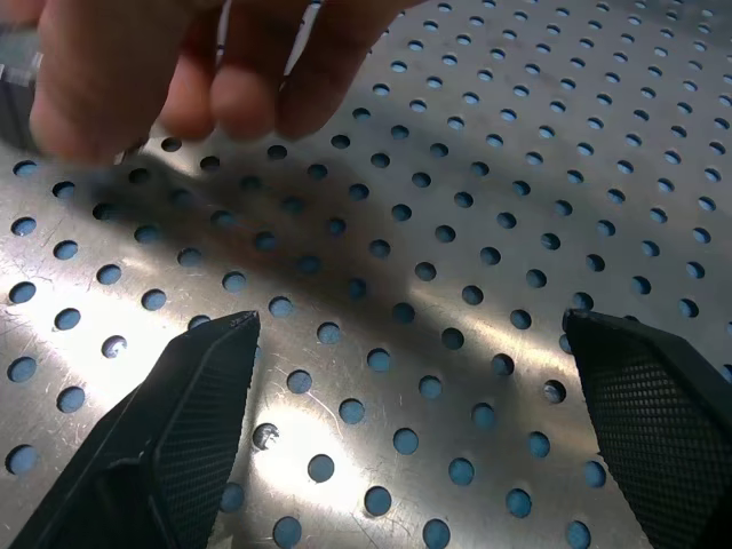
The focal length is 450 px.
Which of the point at (459,64) or the point at (315,528) is the shorter distance from the camera? Use a full sentence.
=> The nearer to the camera, of the point at (459,64) and the point at (315,528), is the point at (315,528).
Does the gap between the lens and the point at (275,373) exceed 0.2 m?
=> No.
What depth does the camera see the point at (370,112) at? Use a full sentence.
=> Relative to the camera, the point at (370,112) sits at a depth of 0.160 m.
Tell me the distance between the camera and the point at (519,34). Use a full sentence.
=> The distance between the lens and the point at (519,34) is 0.196 m.
Need the closer of the point at (658,120) and the point at (410,185) to the camera. Use a full sentence.
=> Comparing how far the point at (658,120) and the point at (410,185) are from the camera, the nearer is the point at (410,185).
Please compute the straight-line distance between the point at (410,185) and the point at (658,120). Use a full sentence.
=> Measured in 3D, the distance from the point at (410,185) to the point at (658,120) is 0.115 m.
